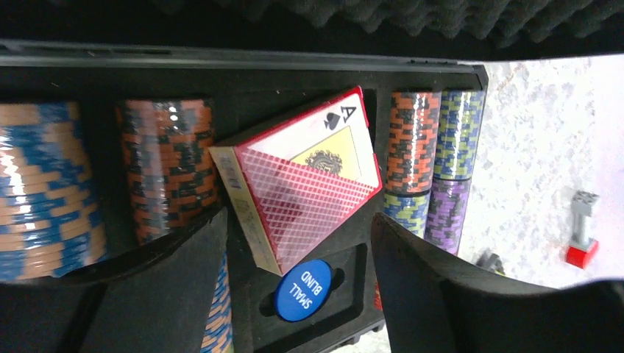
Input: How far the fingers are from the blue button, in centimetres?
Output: ~10.0 centimetres.
